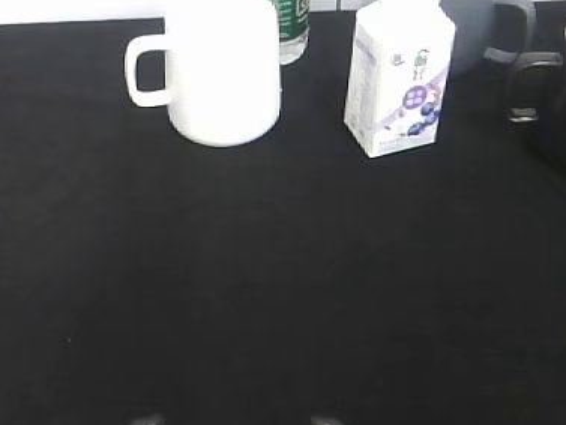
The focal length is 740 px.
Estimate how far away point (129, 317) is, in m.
0.436
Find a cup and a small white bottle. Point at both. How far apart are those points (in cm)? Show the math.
Cup: at (219, 93), depth ≈ 50.9 cm
Small white bottle: at (403, 30), depth ≈ 46.6 cm
Gap in the image plane ≈ 11.8 cm
Depth gap = 50.9 - 46.6 = 4.3 cm
Straight-line distance = sqrt(gap in the image plane^2 + depth gap^2) = sqrt(11.8^2 + 4.3^2) = 12.6 cm
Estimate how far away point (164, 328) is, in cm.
43.0
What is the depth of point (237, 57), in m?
0.495
